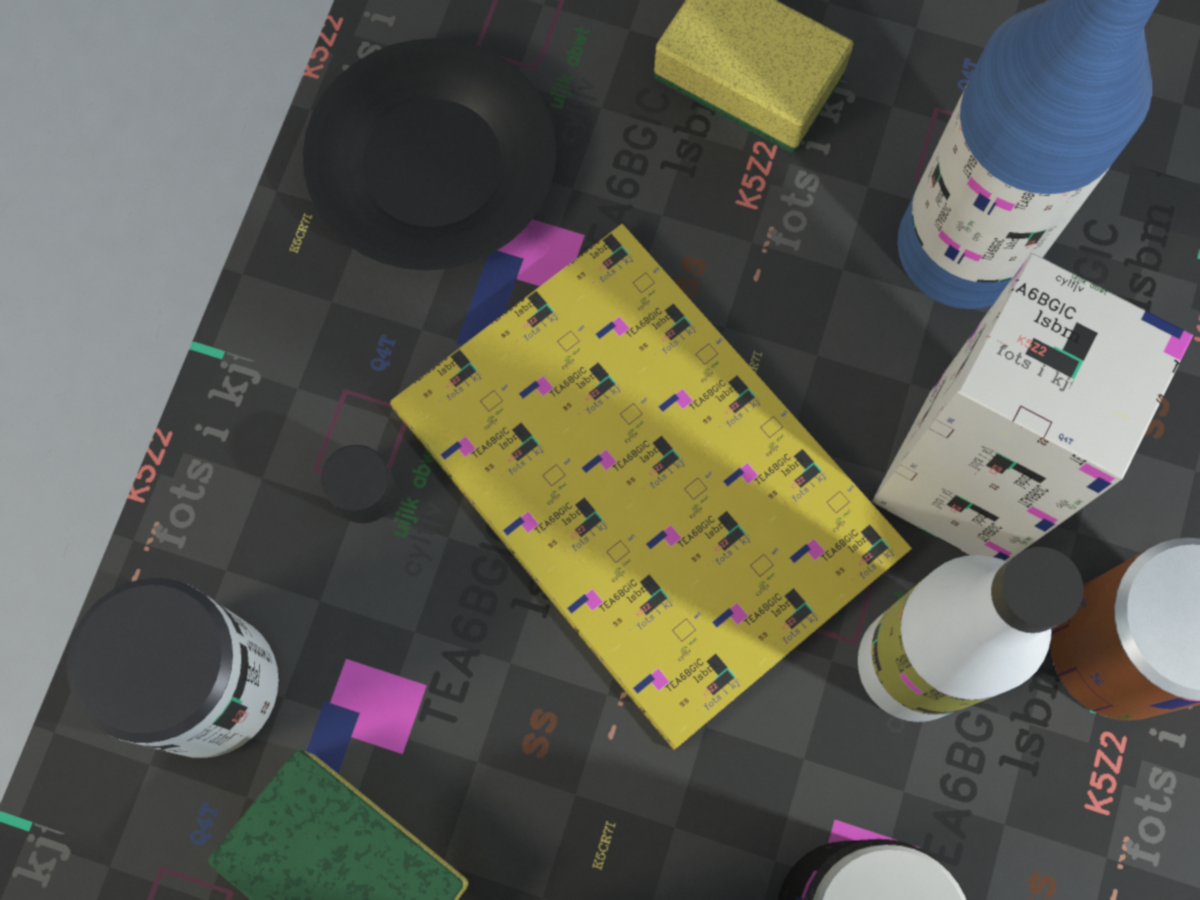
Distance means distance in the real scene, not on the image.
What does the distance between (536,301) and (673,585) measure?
0.566 feet

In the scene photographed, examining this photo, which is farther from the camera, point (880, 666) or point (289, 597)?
point (289, 597)

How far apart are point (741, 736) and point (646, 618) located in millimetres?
77

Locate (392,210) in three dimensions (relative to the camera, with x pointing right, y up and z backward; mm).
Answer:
(-116, 134, -846)

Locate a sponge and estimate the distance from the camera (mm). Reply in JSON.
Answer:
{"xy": [753, 64], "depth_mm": 834}

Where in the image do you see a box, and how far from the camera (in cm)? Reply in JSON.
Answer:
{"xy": [1033, 413], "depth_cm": 61.3}

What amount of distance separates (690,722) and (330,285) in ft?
1.013

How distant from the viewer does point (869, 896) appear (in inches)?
25.22

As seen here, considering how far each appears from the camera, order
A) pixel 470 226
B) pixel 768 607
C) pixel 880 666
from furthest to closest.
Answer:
pixel 470 226, pixel 768 607, pixel 880 666

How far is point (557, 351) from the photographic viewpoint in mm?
819

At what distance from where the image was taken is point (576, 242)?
0.846m

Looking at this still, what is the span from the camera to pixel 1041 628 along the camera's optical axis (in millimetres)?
562

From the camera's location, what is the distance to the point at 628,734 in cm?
77.6

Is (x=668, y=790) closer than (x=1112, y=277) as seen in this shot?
Yes

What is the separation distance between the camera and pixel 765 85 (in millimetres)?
831

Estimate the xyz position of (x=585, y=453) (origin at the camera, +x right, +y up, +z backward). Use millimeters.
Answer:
(-8, -2, -804)

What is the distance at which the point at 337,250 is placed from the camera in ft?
2.769

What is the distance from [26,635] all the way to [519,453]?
93.4 cm

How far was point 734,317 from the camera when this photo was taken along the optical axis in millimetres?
834
